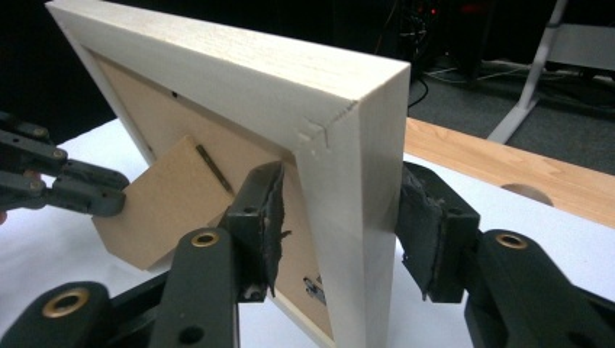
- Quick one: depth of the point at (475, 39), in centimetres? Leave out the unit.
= 143.2
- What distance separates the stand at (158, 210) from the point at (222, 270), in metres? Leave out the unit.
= 0.174
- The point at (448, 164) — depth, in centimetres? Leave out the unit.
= 36.8
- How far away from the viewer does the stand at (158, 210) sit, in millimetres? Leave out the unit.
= 211
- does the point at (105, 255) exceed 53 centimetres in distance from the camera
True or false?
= false
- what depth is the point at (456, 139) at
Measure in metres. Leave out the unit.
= 0.400
